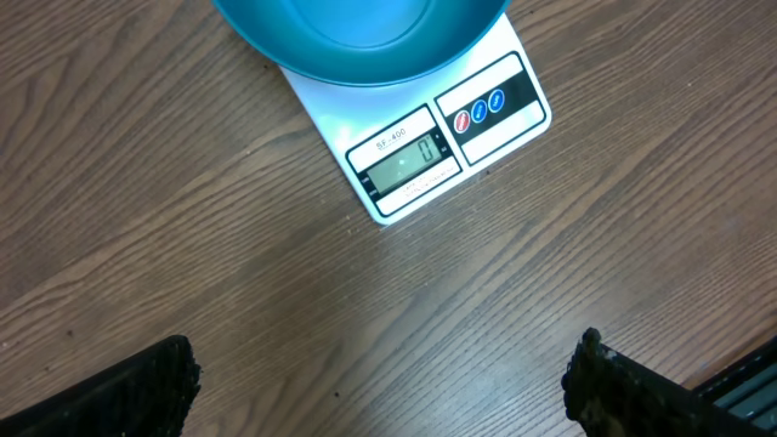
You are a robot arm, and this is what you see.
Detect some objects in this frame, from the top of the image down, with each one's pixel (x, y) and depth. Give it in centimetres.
1. blue plastic bowl: [350, 43], 25.6 cm
2. white digital kitchen scale: [401, 147], 27.8 cm

